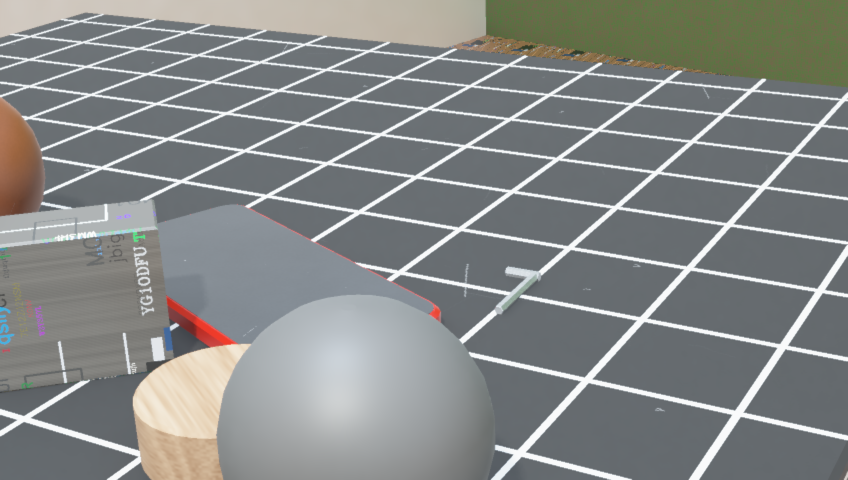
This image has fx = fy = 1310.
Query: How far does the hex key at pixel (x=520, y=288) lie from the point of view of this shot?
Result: 46.4 centimeters.
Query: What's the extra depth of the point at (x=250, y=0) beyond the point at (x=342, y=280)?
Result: 344.0 centimeters.
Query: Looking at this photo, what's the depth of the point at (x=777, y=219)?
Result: 52.3 centimeters.
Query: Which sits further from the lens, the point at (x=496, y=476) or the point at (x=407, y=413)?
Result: The point at (x=496, y=476).
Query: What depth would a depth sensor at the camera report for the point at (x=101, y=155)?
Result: 63.4 centimeters.
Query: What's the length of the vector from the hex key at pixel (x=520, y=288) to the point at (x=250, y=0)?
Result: 355.9 centimeters.
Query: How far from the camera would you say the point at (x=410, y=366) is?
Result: 29.1 centimeters.
